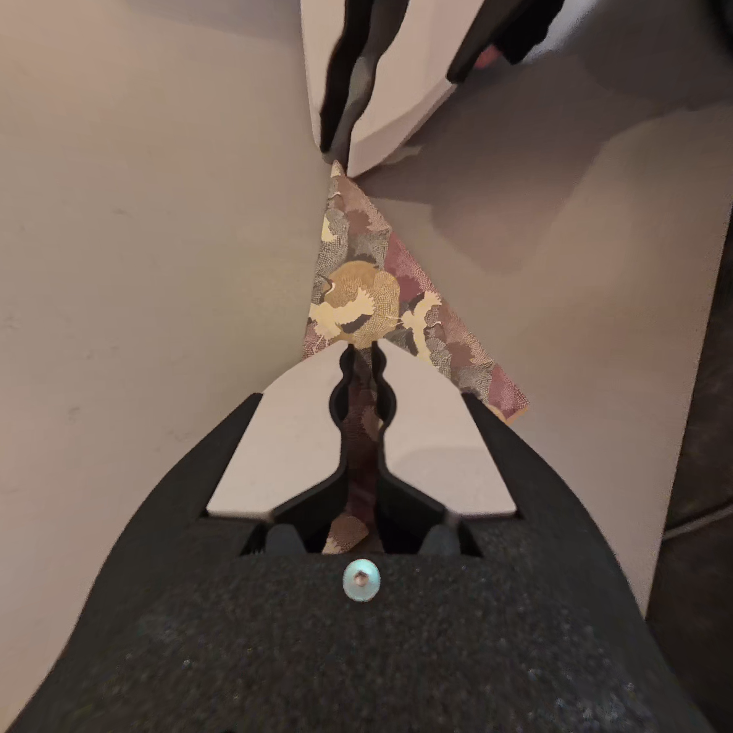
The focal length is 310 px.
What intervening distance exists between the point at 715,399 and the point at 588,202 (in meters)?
0.12

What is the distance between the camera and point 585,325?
0.481 ft

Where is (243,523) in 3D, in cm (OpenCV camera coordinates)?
(-2.5, 3.1, 6.1)

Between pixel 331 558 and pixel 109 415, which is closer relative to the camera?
pixel 331 558

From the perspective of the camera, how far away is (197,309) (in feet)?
0.49

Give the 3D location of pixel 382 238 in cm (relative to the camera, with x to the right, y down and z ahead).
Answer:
(0.8, -6.3, 15.1)

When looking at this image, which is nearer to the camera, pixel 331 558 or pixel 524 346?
pixel 331 558

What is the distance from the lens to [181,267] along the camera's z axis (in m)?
0.15

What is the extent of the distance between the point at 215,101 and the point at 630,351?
0.784ft

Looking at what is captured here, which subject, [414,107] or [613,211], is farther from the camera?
[613,211]

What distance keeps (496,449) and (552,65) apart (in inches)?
7.89

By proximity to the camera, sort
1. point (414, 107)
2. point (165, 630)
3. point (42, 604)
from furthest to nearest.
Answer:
point (42, 604), point (414, 107), point (165, 630)

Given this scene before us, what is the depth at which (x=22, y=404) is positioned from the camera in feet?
0.48

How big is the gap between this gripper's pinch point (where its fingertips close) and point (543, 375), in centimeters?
8.6

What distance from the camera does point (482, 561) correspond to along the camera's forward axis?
5.2cm

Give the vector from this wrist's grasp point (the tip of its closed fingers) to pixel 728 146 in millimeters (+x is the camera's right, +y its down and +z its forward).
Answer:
(179, -99, 8)

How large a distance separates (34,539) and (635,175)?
1.097 feet

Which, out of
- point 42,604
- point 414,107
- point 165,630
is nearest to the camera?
point 165,630

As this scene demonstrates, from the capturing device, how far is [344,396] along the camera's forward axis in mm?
102

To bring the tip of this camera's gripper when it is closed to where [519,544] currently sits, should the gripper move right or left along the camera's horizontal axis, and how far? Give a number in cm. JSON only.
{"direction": "right", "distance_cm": 3.0}

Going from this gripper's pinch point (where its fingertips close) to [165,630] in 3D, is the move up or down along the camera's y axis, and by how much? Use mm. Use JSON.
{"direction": "down", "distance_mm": 47}

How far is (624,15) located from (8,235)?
0.33 m

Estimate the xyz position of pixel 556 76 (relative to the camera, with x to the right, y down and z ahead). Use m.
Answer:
(0.096, -0.146, 0.155)

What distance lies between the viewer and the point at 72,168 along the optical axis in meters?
0.15

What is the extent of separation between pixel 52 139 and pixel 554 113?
0.835 ft

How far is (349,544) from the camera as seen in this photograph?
141mm

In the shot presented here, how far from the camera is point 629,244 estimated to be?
0.489ft
